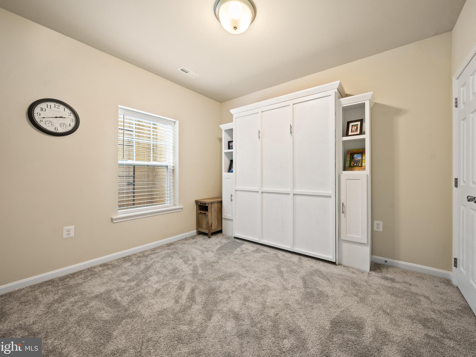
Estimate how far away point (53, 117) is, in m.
1.88
